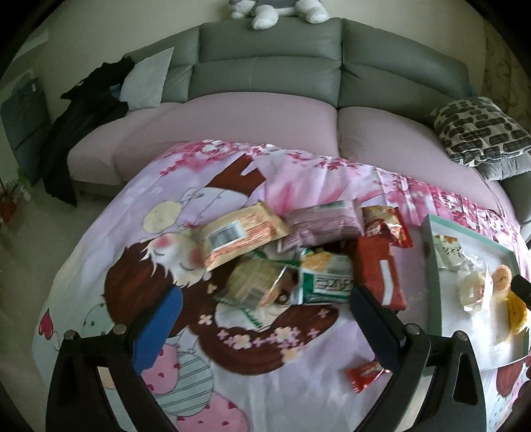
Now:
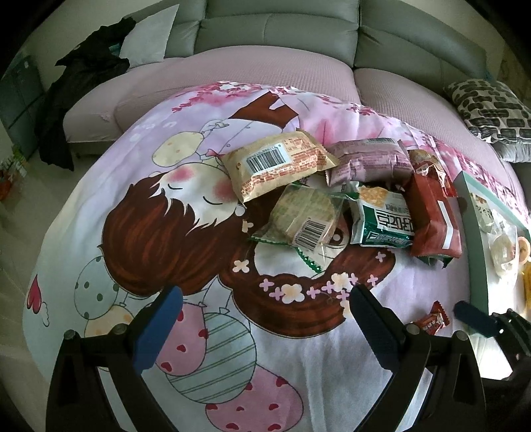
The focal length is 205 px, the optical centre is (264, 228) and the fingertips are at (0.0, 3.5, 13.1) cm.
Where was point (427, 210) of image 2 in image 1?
[364, 273]
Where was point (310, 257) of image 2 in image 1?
[254, 316]
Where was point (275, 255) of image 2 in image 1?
[231, 311]
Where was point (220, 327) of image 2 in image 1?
[188, 362]
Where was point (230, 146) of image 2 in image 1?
[202, 218]
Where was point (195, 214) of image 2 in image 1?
[174, 277]
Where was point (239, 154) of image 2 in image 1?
[204, 231]
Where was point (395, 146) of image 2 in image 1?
[344, 210]
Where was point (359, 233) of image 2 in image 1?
[297, 297]
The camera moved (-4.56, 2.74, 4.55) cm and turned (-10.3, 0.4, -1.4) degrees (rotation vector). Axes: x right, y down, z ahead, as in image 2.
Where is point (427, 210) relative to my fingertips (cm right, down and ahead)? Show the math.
In image 1: (364, 273)
Lens distortion: too large to triangulate
Estimated depth ≈ 13.0 cm
Right of the camera ≈ 13.6 cm
Down from the camera ≈ -1.6 cm
Offset = (right, down, depth) - fingertips = (13.6, -1.6, 13.0) - (0.0, 3.5, 13.1) = (13.6, -5.1, -0.1) cm
Between the fingers? no
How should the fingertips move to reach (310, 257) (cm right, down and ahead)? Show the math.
In image 1: (254, 316)
Lens distortion: small
Without the rotation = (254, 316) rotated by (10.3, -0.4, 1.4) degrees = (252, 275)
Parallax in x = 252 - 310 = -58 px
Pixels from centre = 252 - 264 = -12 px
Depth = (focal length * move right - pixels from centre * move ahead) / parallax = (205 * (-4.56) - (-12) * 4.55) / (-58) = (-934.8 - (-54.6)) / (-58) = -880.2 / (-58) = 15.2 cm
Right of the camera = (x - centre x) * depth / focal length = (310 - 264) * 15.2 / 205 = 3.4 cm
Down from the camera = (y - centre y) * depth / focal length = (257 - 228) * 15.2 / 205 = 2.2 cm
Offset = (right, down, depth) - fingertips = (3.4, 2.2, 15.2) - (0.0, 3.5, 13.1) = (3.4, -1.3, 2.1) cm
Between the fingers? no
